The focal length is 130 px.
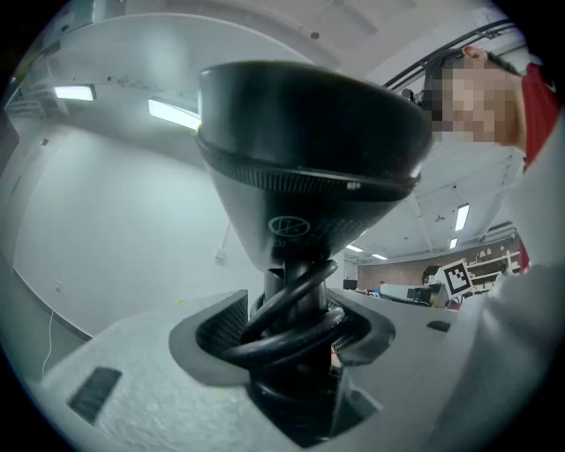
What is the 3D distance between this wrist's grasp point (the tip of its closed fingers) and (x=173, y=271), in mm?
1366

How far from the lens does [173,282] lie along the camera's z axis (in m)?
0.937

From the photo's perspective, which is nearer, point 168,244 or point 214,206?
point 168,244

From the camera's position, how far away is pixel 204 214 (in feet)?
4.080

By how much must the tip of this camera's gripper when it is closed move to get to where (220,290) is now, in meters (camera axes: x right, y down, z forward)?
(-0.622, 0.595, 1.036)

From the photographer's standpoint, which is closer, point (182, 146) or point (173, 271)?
point (173, 271)

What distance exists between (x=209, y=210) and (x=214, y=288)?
784 millimetres

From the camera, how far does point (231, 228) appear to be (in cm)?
136.9

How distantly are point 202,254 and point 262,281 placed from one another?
2.267ft

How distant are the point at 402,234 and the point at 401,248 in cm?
167.9

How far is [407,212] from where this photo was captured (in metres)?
2.127

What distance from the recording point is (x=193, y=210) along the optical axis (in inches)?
46.91

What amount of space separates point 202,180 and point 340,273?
2437mm

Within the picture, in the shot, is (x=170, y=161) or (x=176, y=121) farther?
(x=170, y=161)

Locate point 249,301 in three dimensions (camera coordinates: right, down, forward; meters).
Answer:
(-0.357, 0.811, 1.262)

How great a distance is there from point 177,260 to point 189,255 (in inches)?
4.92

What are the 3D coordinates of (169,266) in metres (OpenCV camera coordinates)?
(-1.022, 0.377, 0.955)

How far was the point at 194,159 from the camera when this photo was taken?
129.6 cm

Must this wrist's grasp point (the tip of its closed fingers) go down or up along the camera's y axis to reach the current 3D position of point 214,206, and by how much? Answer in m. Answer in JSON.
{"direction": "up", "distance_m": 0.250}

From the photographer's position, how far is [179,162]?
3.912 ft

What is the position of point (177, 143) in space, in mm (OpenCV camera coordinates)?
(-1274, -981, 1207)

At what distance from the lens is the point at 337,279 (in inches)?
80.57

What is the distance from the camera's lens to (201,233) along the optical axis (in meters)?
1.189

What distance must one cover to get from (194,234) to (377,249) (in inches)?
223.57
